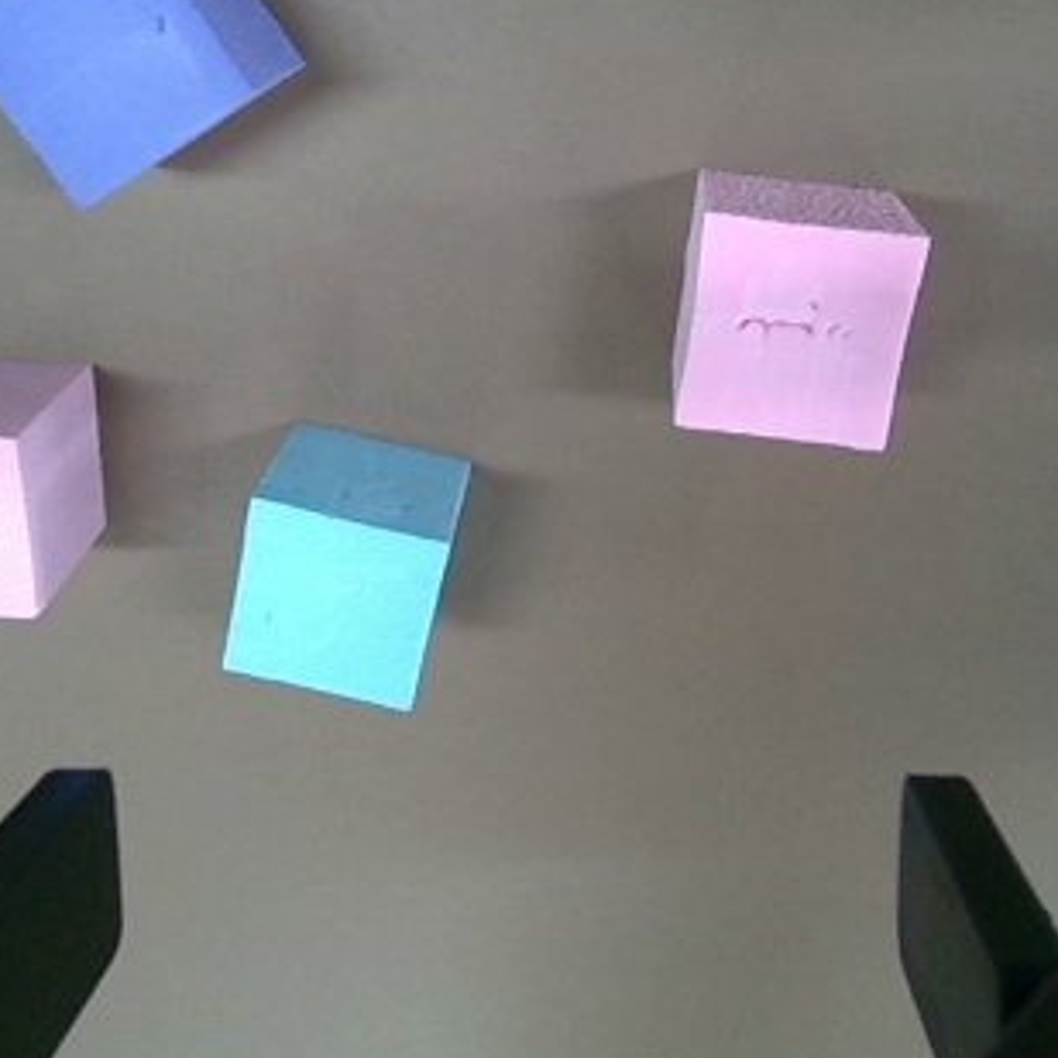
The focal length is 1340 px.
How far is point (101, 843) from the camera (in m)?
0.15
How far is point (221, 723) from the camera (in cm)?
48.2
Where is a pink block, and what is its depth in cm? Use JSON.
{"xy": [805, 273], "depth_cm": 36.1}
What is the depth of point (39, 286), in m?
0.43
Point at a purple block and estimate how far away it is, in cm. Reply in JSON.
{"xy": [125, 39], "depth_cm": 34.4}
